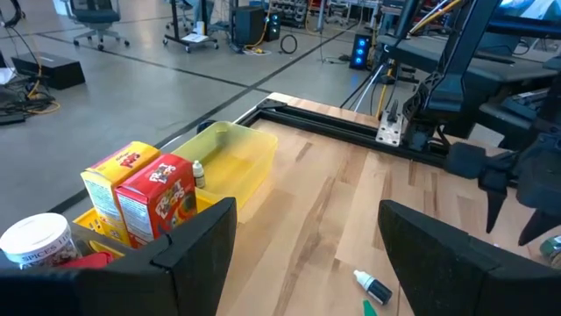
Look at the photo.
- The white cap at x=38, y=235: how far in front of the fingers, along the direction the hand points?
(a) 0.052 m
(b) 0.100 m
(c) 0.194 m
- (b) 0.100 m
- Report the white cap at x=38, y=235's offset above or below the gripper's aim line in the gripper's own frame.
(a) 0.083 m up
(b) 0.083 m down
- (b) 0.083 m down
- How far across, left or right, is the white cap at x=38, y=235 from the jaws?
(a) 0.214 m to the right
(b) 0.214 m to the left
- (b) 0.214 m to the left
